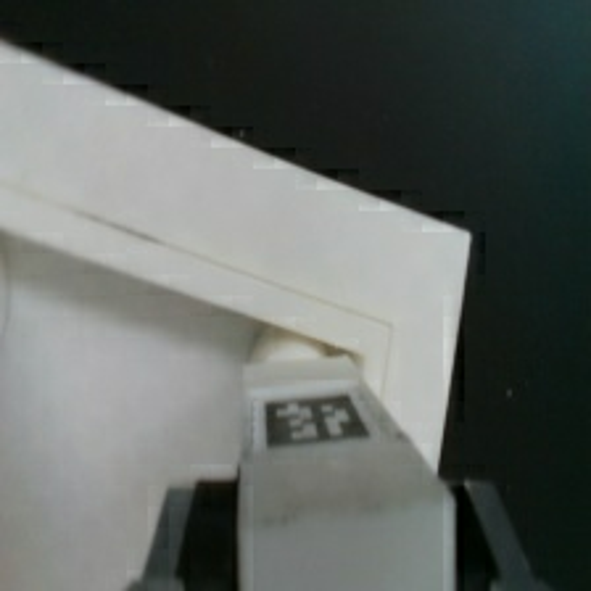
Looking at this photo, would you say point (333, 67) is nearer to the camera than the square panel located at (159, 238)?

No.

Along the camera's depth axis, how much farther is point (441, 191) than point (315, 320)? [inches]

Around 1.2 in.

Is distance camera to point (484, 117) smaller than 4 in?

No.

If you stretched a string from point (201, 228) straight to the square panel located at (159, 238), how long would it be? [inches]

Around 0.5 in.

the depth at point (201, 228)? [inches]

Around 4.8 in.

